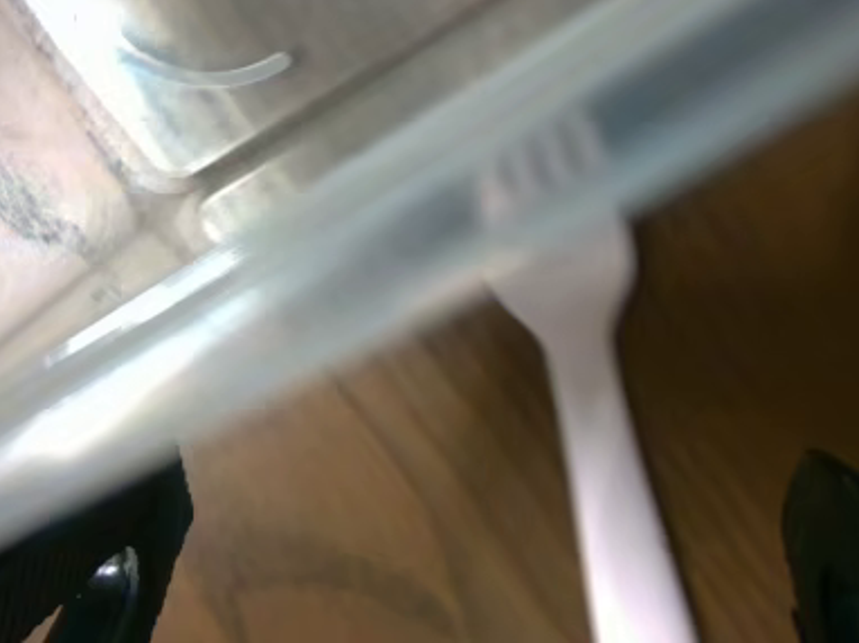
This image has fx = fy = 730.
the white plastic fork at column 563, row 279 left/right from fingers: right: 1.7 cm
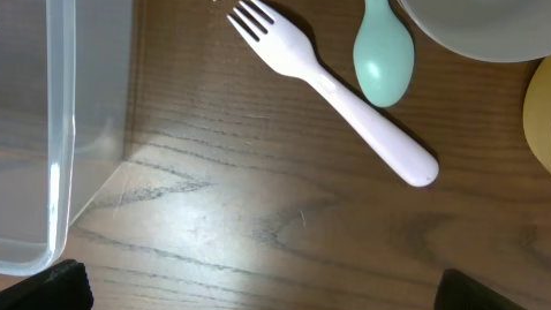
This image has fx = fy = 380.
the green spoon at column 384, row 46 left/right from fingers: right: 6.9 cm
